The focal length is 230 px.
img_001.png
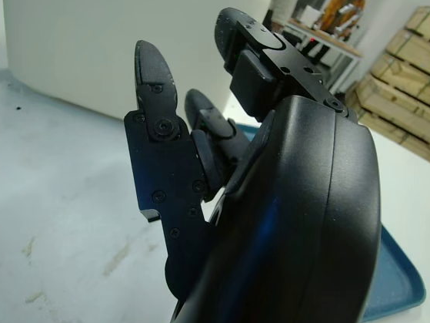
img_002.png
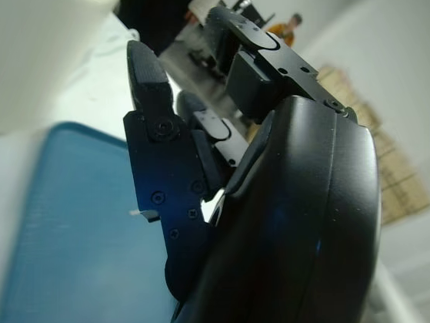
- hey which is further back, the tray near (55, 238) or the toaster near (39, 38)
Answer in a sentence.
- Depth comparison of the tray near (55, 238) and the toaster near (39, 38): the farther is the tray.
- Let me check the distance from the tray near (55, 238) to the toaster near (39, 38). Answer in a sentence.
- The distance from the tray near (55, 238) to the toaster near (39, 38) is 162 mm.
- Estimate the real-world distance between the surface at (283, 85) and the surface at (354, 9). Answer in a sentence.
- From the surface at (283, 85) to the surface at (354, 9) it is 3754 mm.
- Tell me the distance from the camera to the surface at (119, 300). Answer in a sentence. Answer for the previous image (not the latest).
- From where the picture was taken, the surface at (119, 300) is about 143 mm away.
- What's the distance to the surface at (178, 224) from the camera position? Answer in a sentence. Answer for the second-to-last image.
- Judging by eye, the surface at (178, 224) is 71 mm from the camera.
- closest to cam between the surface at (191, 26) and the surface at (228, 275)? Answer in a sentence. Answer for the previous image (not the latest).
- Checking the surface at (191, 26) against the surface at (228, 275), the one with less depth is the surface at (228, 275).
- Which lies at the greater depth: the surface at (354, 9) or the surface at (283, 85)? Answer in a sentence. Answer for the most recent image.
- Checking the surface at (354, 9) against the surface at (283, 85), the farther from the camera turns out to be the surface at (354, 9).
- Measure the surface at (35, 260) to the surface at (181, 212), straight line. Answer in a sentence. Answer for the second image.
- The actual distance between the surface at (35, 260) and the surface at (181, 212) is close to 185 mm.
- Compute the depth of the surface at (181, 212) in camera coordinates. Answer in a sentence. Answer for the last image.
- From where the picture was taken, the surface at (181, 212) is about 72 mm away.
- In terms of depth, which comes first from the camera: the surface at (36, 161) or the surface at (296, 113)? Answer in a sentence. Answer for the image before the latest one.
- Between the surface at (36, 161) and the surface at (296, 113), the one more in the foreground is the surface at (296, 113).
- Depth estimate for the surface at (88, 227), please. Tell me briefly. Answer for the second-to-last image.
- The depth of the surface at (88, 227) is 167 mm.
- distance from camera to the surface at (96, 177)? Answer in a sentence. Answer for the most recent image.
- Measured from the camera, the surface at (96, 177) is 268 mm away.
